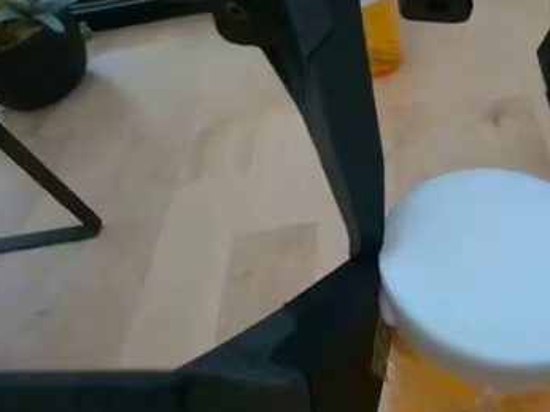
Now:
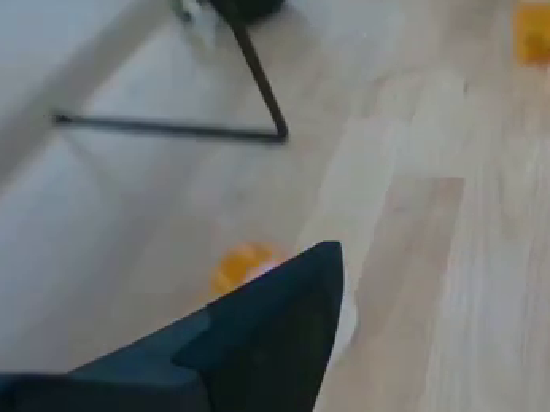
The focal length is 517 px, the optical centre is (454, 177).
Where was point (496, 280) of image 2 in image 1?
hidden
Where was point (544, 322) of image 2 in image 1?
hidden
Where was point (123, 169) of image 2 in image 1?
out of view
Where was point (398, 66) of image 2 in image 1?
[227, 112]
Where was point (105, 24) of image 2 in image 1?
out of view
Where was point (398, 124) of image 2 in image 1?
[234, 177]
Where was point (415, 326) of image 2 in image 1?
out of view
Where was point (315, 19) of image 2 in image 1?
[125, 82]
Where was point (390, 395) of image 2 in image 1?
out of view
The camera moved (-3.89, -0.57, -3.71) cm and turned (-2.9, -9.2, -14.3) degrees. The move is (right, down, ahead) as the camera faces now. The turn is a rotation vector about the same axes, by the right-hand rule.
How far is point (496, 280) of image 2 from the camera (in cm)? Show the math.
Match in image 1: hidden, so can't triangulate
Depth by eye ≈ 28.8 cm
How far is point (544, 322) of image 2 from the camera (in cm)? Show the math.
Match in image 1: hidden, so can't triangulate
Depth by eye ≈ 27.0 cm
